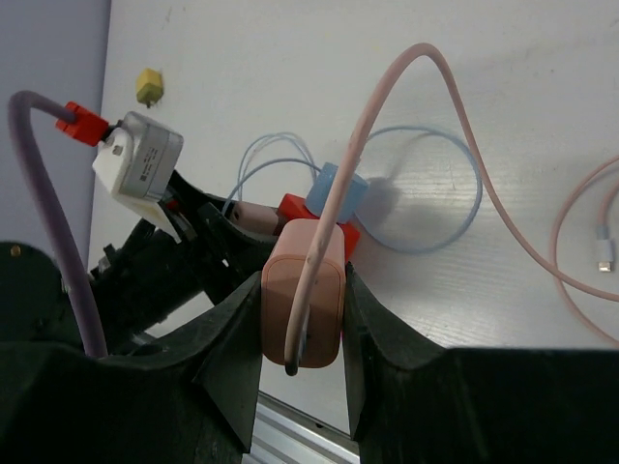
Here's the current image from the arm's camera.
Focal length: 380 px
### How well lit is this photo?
The photo is rather dim, with the gripper's dark parts nearly lost in shadow while the pale table remains easy to see.

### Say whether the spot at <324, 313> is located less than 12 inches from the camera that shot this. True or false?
true

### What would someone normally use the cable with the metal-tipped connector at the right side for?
It is normally used to charge a device or transfer data between devices.

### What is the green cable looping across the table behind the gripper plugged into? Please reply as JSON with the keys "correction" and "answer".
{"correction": "The cable looping across the table behind the gripper is light blue, not green.", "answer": "It runs to a light blue block, but what it is plugged into isn't clear."}

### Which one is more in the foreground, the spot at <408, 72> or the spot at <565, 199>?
spot at <565, 199>

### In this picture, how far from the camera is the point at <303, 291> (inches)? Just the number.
4.7

